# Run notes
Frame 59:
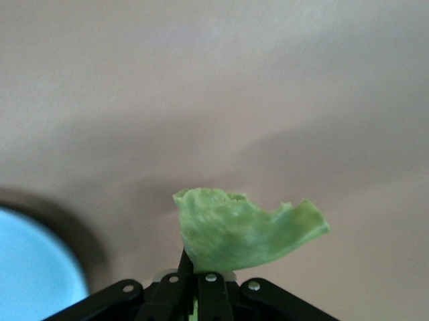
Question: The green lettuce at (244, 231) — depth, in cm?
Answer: From where the picture was taken, the green lettuce at (244, 231) is about 14.1 centimeters away.

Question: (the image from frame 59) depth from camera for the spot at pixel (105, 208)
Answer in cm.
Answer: The depth of the spot at pixel (105, 208) is 24.0 centimeters.

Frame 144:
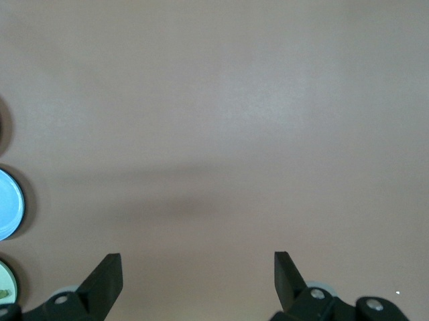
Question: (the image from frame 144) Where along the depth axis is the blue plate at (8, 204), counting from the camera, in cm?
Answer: The blue plate at (8, 204) has a depth from the camera of 63.5 centimeters.

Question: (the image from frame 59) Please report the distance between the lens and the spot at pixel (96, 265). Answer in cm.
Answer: Relative to the camera, the spot at pixel (96, 265) sits at a depth of 25.5 centimeters.

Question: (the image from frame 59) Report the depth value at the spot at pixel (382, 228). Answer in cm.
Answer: The distance from the camera to the spot at pixel (382, 228) is 26.8 centimeters.

